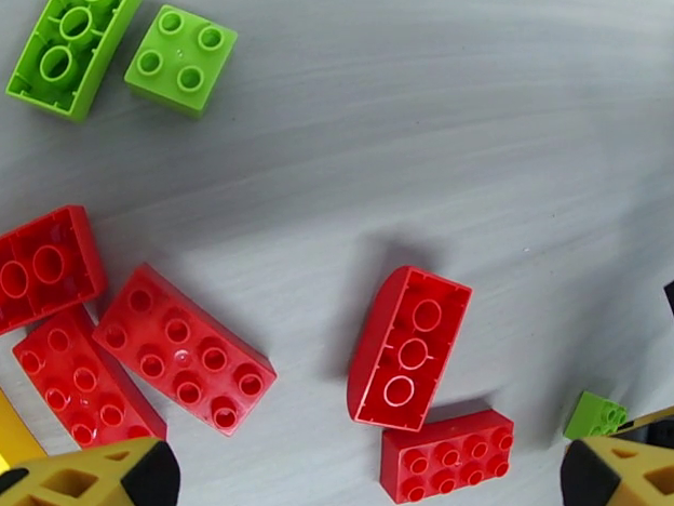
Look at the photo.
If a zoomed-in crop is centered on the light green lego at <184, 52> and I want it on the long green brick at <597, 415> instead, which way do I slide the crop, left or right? right
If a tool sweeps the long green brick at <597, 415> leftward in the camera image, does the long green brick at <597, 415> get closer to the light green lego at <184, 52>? yes
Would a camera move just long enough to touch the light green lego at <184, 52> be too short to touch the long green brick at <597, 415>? yes
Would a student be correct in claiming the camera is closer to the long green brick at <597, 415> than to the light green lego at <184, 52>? no
